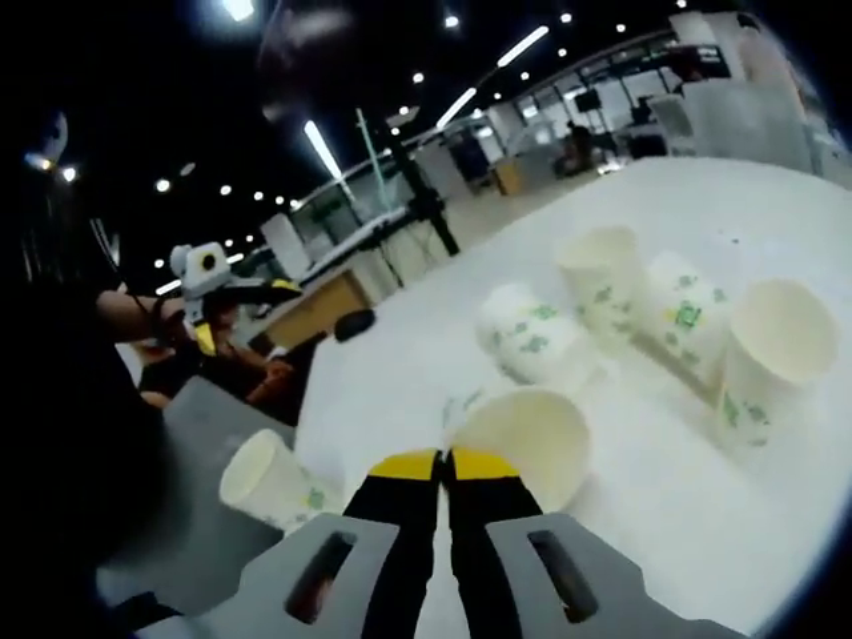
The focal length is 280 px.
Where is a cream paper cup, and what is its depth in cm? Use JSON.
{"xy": [537, 342], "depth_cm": 17.7}
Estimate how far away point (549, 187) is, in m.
4.30
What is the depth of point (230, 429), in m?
0.27
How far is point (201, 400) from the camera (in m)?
0.26
